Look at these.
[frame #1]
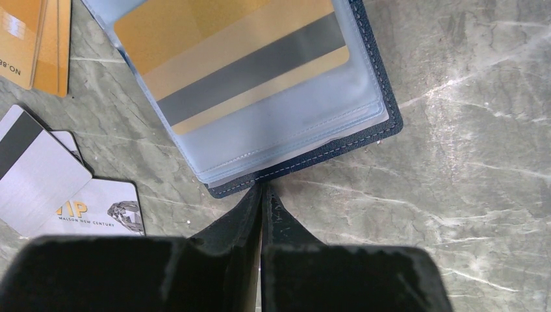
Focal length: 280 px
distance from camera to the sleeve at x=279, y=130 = 12.5 cm
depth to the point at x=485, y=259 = 15.2 cm
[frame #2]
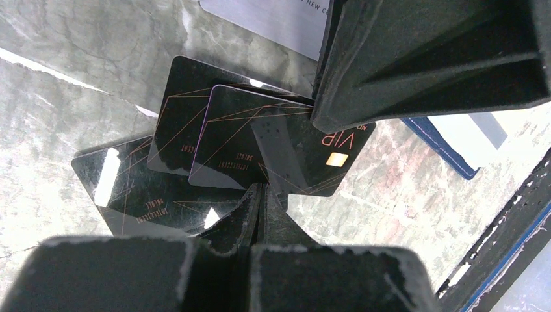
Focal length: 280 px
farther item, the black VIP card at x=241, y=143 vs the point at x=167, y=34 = The black VIP card at x=241, y=143
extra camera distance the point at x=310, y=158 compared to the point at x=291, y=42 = 2.0 cm
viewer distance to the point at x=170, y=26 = 11.2 cm
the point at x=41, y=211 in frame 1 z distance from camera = 18.0 cm
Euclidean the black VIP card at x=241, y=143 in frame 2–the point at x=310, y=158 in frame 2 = 3.9 cm
